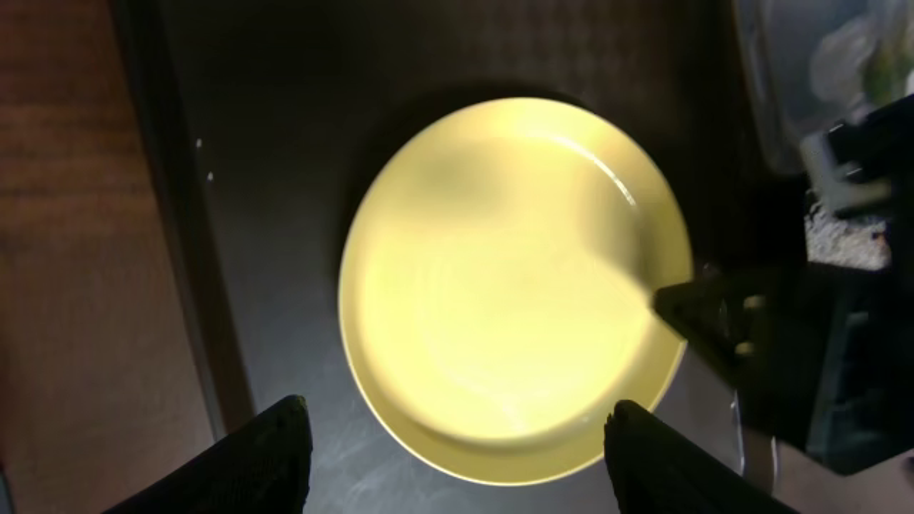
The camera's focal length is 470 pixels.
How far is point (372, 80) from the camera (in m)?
0.215
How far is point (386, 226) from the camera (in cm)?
21.4
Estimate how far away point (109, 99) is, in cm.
18.4
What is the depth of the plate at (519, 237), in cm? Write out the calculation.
Actual size: about 18.8 cm
Edges: (495, 482), (532, 99)
Size in pixels = sqrt((532 - 495)^2 + (482 - 99)^2) = 385 px
Distance = focal length * actual size / size in pixels = 470 * 18.8 / 385 = 23.0 cm
